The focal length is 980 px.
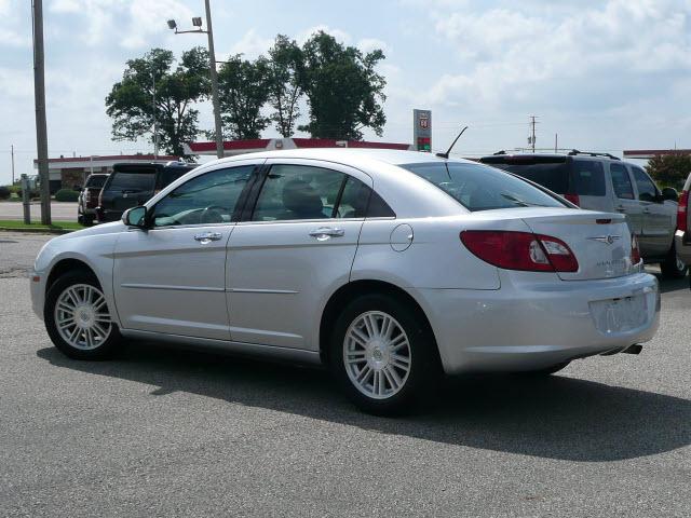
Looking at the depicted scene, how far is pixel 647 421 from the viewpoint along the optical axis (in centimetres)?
573

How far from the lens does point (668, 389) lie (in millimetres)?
6602

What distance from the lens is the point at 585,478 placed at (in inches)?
182

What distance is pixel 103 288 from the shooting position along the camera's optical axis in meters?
7.39

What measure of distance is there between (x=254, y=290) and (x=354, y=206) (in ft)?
2.94

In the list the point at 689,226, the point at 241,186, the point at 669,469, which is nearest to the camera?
the point at 669,469

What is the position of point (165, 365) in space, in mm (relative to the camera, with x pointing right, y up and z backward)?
(-1391, -823, -7547)

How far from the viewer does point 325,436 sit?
5.41 m

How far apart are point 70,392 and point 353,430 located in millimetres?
2114

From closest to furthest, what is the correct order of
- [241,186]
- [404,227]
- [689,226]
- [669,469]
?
1. [669,469]
2. [404,227]
3. [241,186]
4. [689,226]

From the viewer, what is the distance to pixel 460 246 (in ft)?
18.1

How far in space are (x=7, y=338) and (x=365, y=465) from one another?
16.1 ft

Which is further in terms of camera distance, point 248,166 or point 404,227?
point 248,166

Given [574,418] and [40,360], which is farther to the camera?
[40,360]

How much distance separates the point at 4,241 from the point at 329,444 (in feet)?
60.2

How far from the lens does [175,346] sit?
23.6 ft

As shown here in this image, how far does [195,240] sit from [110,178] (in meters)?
16.2

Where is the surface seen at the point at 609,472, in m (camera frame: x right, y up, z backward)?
(1.28, -1.03, -4.71)

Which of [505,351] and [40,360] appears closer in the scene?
[505,351]

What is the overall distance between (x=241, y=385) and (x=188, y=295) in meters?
0.73

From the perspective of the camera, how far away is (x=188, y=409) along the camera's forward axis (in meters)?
6.04

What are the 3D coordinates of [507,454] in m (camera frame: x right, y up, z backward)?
(0.84, -1.01, -5.04)

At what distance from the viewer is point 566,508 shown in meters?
4.20
